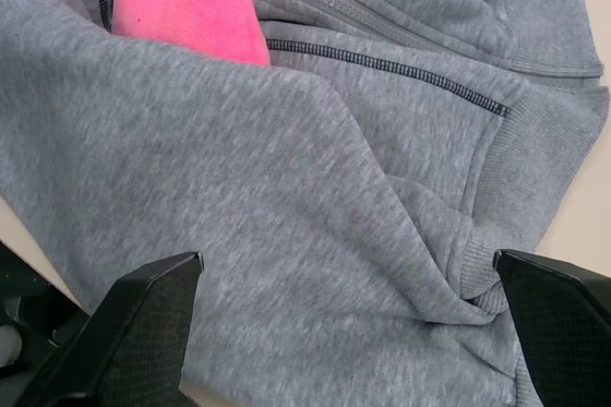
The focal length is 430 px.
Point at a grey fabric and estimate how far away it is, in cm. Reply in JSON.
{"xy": [348, 191], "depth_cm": 13.8}
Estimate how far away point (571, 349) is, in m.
0.073
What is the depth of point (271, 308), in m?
0.149
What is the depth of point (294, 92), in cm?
13.2
